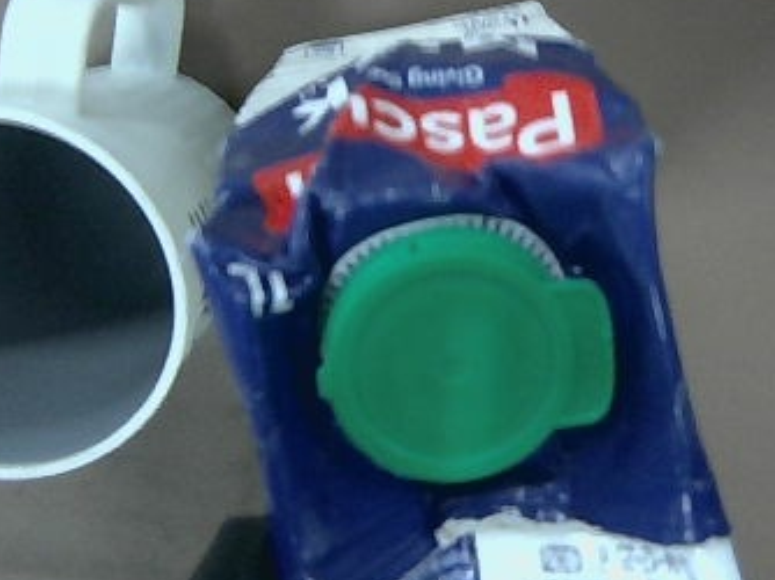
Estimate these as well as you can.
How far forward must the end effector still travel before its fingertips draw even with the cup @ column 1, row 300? 5.3 in
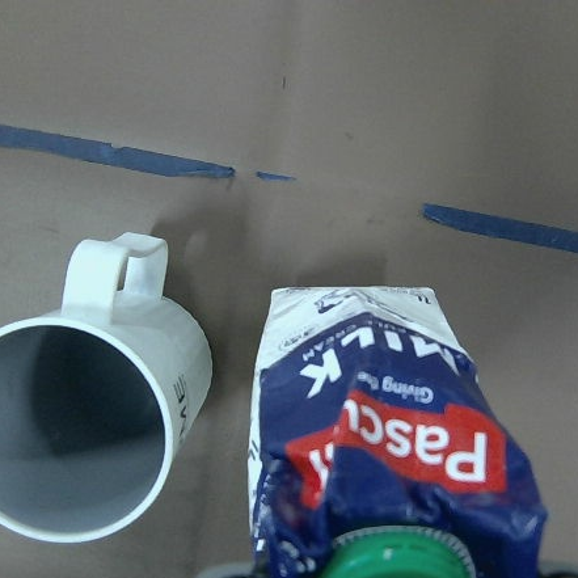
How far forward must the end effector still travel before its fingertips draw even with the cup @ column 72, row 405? 5.4 in
